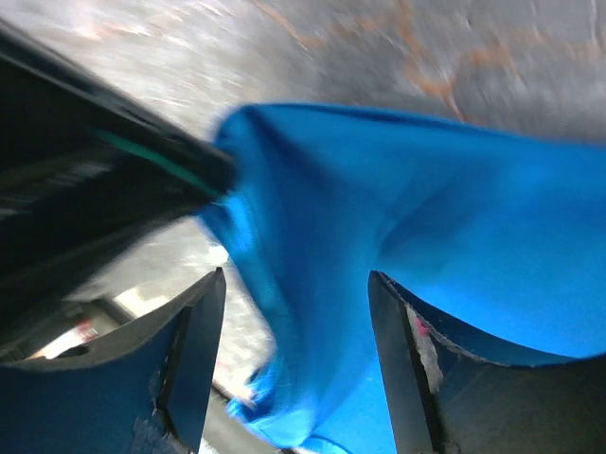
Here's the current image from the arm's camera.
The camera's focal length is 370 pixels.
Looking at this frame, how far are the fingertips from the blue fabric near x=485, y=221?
about 3 in
